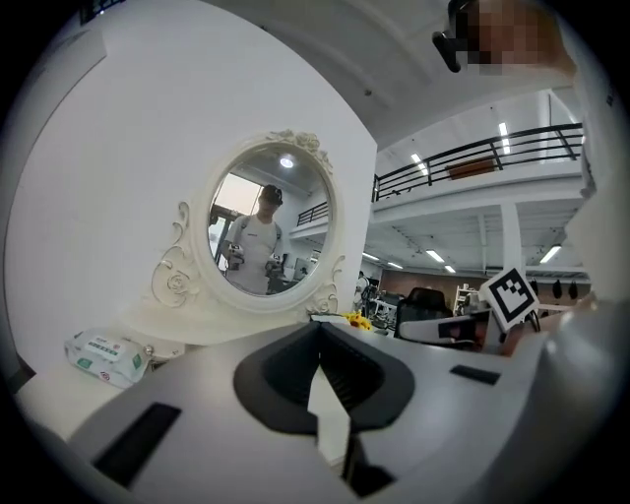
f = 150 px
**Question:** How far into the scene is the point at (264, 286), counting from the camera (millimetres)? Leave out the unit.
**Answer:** 492

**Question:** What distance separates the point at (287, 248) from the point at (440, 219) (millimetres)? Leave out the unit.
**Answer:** 2875

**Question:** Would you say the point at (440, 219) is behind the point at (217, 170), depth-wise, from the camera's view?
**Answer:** yes

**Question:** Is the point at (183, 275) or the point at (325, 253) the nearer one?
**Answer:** point at (183, 275)

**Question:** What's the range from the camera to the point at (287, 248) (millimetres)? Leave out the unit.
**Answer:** 543

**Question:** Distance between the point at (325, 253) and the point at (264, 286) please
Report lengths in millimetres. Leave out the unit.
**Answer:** 268

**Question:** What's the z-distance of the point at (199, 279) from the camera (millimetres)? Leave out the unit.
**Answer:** 357

